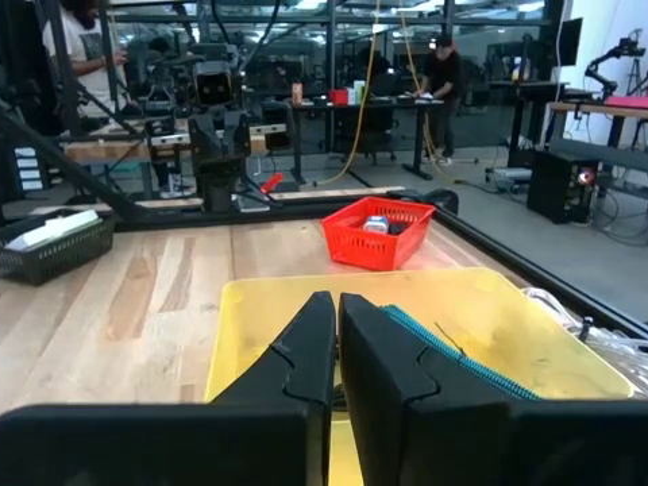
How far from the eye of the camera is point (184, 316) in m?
0.460

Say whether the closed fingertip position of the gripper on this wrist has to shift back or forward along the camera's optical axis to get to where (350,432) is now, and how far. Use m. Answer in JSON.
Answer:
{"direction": "forward", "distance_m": 0.224}

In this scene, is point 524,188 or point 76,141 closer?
point 76,141

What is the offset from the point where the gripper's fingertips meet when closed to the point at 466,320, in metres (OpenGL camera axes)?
(0.132, -0.057, -0.323)

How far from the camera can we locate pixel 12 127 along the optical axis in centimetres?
60.6

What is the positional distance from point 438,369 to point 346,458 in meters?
0.281

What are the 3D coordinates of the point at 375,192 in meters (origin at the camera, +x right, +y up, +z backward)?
(0.100, 0.100, -0.871)

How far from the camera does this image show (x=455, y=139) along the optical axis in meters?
4.667

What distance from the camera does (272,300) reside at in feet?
1.312

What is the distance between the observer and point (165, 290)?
0.513 metres

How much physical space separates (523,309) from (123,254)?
0.508m

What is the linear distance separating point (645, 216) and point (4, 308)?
3.793 m

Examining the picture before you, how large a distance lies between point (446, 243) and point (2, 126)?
66.8 centimetres

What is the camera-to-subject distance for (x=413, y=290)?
41.7 cm

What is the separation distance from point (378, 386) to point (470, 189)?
417.2 centimetres

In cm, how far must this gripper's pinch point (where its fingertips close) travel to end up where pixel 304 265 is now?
47.7

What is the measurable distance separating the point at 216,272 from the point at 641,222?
3472 mm

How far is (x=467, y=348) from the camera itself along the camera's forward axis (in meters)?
0.421

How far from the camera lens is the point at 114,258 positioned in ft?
1.959

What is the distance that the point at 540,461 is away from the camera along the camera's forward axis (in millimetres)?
37

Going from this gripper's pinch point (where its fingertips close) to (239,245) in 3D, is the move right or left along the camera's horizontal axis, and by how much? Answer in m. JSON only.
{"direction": "left", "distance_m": 0.130}

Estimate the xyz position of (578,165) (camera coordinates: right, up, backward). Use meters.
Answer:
(1.761, 0.539, -3.119)

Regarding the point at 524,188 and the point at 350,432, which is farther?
the point at 524,188

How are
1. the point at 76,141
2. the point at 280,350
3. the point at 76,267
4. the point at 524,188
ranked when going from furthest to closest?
the point at 524,188, the point at 76,141, the point at 76,267, the point at 280,350

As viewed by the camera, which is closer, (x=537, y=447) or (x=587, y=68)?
(x=537, y=447)

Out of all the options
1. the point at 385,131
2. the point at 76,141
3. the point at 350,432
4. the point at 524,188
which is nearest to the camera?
the point at 350,432

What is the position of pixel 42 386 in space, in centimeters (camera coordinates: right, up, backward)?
(-24.1, -12.3, -36.1)
